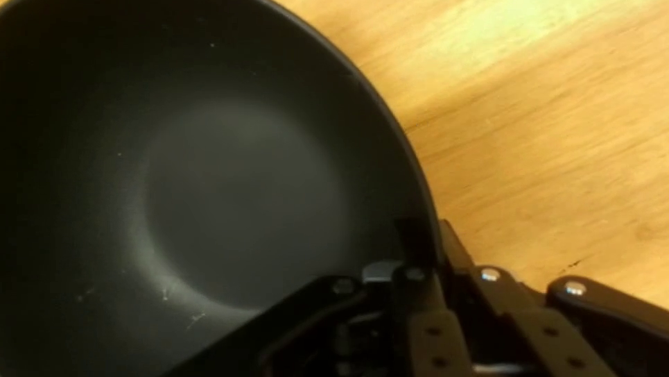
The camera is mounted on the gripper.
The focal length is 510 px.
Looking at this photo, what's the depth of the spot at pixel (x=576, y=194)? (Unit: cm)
27.0 cm.
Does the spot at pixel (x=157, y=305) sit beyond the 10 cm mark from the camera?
Yes.
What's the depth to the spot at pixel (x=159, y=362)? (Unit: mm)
219 mm.
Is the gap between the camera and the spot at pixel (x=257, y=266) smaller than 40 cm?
Yes.
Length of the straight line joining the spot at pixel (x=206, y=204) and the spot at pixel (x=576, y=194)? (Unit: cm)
19.0 cm.
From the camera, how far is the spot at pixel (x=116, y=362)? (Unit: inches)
8.4 in.
